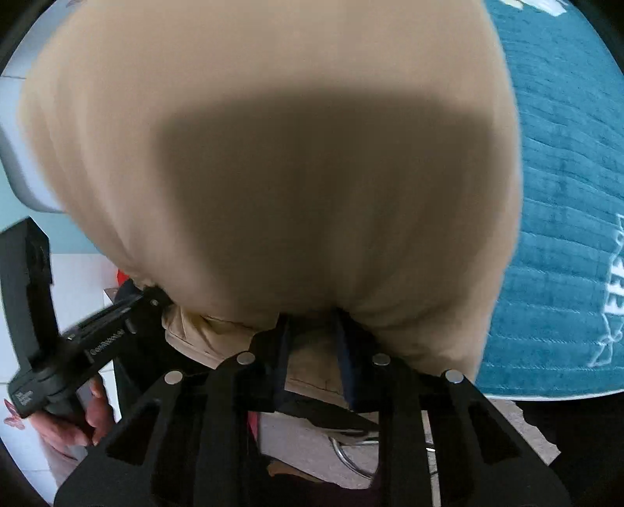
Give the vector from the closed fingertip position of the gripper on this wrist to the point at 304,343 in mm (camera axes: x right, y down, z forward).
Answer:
(-4, 6, -19)

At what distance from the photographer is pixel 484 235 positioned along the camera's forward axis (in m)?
0.06

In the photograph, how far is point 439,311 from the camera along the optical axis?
0.08m

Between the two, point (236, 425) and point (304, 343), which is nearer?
point (236, 425)

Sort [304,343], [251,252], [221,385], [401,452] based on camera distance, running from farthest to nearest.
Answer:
[304,343] > [251,252] > [221,385] > [401,452]

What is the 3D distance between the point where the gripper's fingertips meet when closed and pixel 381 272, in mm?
64

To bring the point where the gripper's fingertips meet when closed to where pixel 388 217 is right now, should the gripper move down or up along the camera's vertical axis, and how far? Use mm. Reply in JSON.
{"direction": "up", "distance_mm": 48}

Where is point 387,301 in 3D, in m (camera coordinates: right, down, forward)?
(0.027, 0.017, 0.082)

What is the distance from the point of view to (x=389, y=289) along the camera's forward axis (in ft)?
0.26

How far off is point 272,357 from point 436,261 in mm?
65

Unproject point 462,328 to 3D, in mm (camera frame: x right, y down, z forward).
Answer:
(56, 27, 74)

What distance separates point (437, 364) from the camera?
7.9 cm

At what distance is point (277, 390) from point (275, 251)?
4.9 cm

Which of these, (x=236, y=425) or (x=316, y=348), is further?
(x=316, y=348)

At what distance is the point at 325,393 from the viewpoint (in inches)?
3.93

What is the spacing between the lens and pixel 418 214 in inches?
2.56

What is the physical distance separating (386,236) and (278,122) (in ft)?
0.15

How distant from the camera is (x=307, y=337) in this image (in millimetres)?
111

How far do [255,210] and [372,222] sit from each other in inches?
1.51

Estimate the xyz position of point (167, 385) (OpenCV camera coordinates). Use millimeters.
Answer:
(-48, 44, 61)

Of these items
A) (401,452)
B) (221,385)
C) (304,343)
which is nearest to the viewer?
(401,452)

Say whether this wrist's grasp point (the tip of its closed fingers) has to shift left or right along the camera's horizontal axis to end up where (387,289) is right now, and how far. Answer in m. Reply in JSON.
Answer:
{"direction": "right", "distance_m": 0.025}

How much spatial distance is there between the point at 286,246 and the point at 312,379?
65 mm

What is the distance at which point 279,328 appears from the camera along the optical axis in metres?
0.10

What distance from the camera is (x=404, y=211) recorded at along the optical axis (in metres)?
0.07

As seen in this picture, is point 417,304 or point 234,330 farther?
point 234,330

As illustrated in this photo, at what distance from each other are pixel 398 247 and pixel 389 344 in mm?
41
